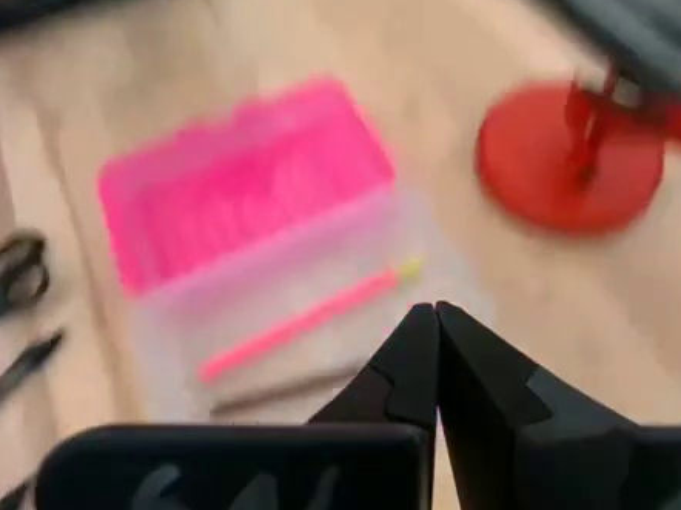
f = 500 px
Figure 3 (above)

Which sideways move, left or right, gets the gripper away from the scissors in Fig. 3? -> right
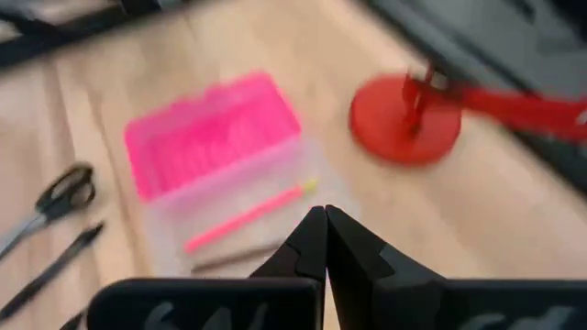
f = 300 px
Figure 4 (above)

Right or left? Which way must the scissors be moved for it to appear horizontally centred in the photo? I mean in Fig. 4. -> right
